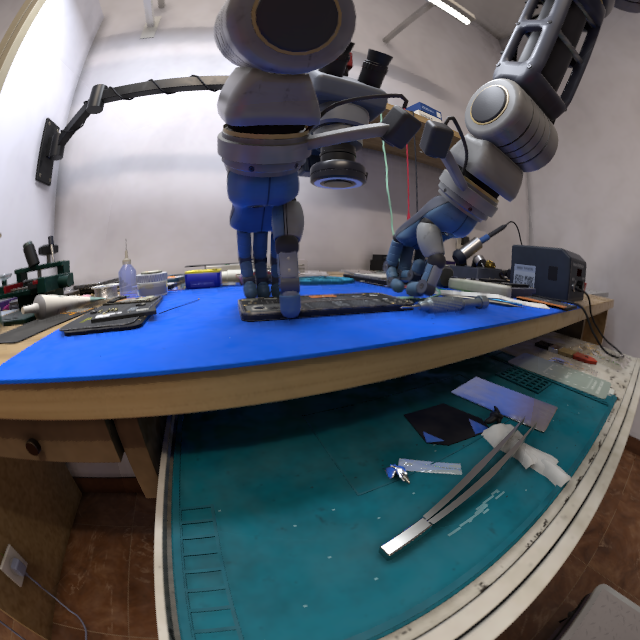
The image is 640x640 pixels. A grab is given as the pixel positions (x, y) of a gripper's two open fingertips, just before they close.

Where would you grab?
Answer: [[462, 459], [498, 503]]

